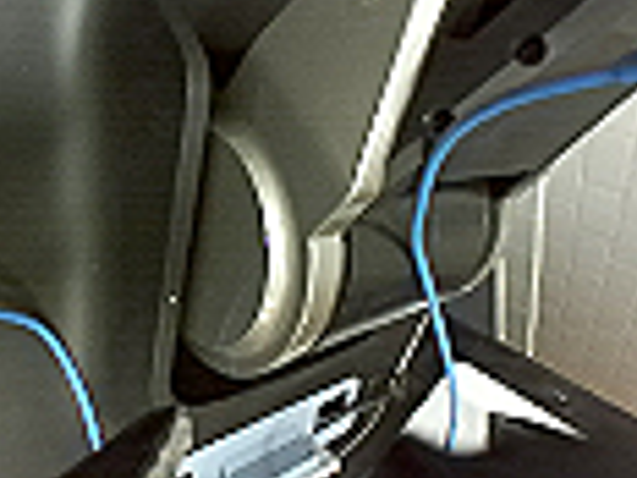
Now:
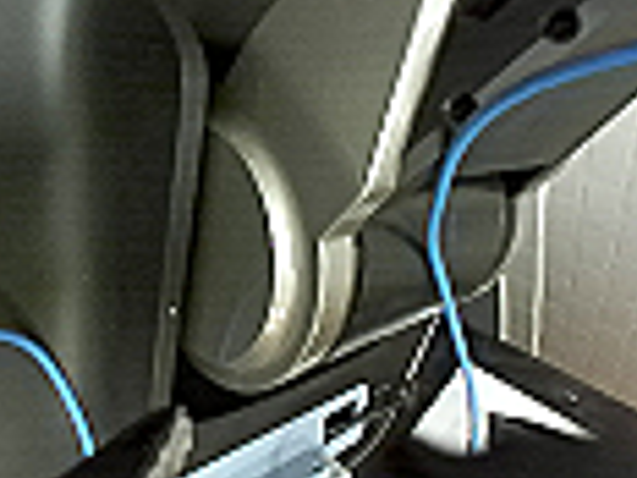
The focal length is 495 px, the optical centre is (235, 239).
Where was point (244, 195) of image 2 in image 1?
[241, 193]
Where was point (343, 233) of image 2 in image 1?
[331, 232]
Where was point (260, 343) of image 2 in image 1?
[255, 330]
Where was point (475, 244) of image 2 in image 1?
[459, 244]
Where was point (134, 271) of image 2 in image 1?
[137, 261]
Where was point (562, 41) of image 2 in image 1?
[531, 64]
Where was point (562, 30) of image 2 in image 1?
[531, 54]
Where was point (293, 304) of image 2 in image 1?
[285, 296]
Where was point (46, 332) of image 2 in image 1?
[55, 316]
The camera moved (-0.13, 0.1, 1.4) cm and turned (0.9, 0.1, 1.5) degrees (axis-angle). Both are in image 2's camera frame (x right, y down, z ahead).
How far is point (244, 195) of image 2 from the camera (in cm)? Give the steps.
Same point in image 1: (241, 193)
Lens distortion: small
Corrected for the turn = (241, 193) rotated by (-0.9, -0.1, -1.5) degrees = (239, 201)
Parallax in y = 201 - 195 = 6 px, too small to triangulate
Depth ≈ 18.4 cm
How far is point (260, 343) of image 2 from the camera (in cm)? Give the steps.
Same point in image 1: (255, 330)
Lens distortion: small
Corrected for the turn = (255, 330) rotated by (-0.9, -0.1, -1.5) degrees = (257, 338)
Parallax in y = 338 - 343 = -5 px, too small to triangulate
Depth ≈ 18.7 cm
